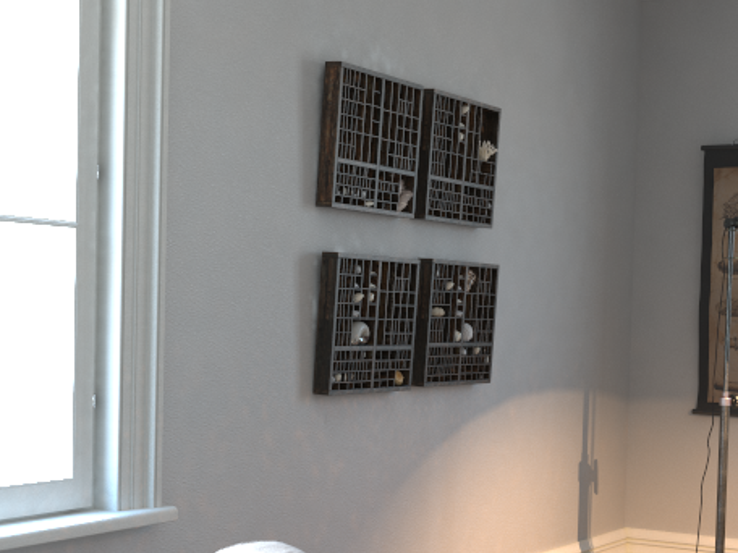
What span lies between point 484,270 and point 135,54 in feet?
5.82

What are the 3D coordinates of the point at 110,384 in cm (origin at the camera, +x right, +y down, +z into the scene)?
(-62, 26, 346)

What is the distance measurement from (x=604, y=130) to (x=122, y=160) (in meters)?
2.96

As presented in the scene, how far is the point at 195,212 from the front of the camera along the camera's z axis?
12.2 ft

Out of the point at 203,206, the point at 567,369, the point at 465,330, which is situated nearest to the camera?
the point at 203,206

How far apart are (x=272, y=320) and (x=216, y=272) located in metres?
0.29

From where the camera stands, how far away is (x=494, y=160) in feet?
16.3

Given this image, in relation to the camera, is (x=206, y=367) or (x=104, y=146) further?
(x=206, y=367)

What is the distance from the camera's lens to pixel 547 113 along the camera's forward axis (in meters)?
5.49

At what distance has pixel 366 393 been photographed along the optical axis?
4.41 meters

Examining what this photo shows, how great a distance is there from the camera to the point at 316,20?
4.17 meters

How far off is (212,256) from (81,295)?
46cm

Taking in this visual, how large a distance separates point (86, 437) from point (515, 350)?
7.29ft

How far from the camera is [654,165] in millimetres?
6213

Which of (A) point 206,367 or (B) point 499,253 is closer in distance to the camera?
(A) point 206,367

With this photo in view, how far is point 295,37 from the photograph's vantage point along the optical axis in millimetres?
4082

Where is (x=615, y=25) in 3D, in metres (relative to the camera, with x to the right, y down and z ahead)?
(1.03, -1.04, 6.03)

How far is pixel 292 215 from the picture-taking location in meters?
4.07

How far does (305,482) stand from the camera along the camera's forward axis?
4.13 m

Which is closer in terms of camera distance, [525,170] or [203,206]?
[203,206]

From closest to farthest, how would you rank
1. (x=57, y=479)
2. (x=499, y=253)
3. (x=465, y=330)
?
1. (x=57, y=479)
2. (x=465, y=330)
3. (x=499, y=253)

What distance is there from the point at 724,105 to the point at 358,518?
106 inches

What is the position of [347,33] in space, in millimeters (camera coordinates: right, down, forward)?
(-63, -716, 4303)
